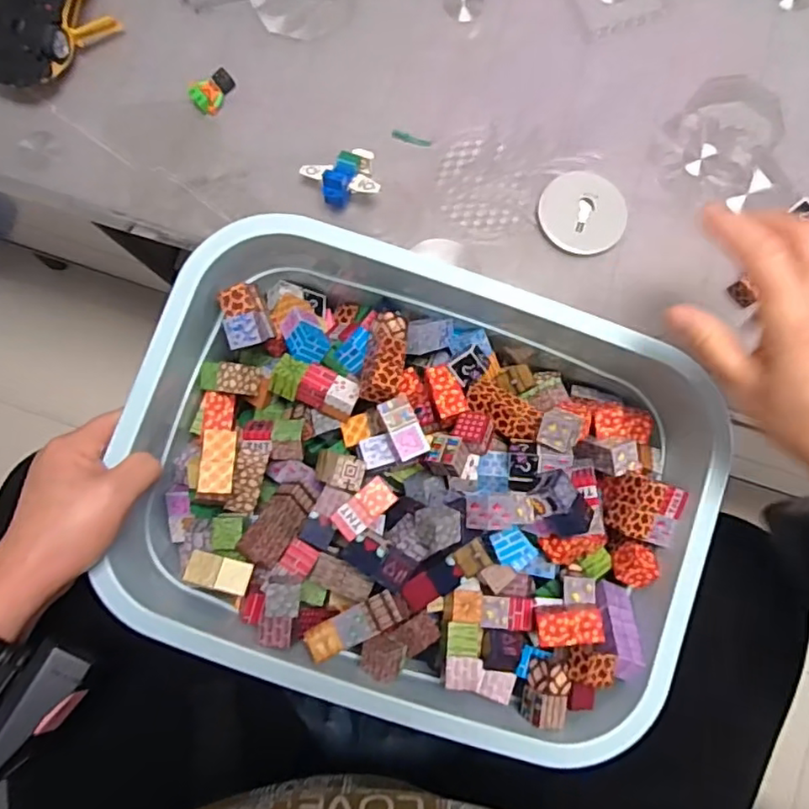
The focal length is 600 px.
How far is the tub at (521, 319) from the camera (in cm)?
42.2
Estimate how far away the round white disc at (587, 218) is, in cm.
46.6
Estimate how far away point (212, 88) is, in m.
0.465
